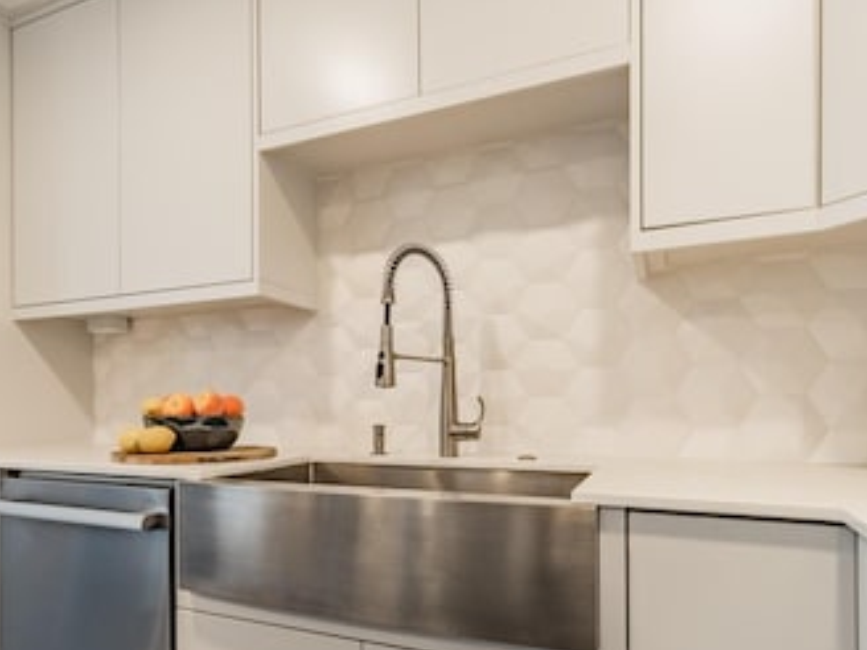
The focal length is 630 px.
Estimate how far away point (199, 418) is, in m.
1.599
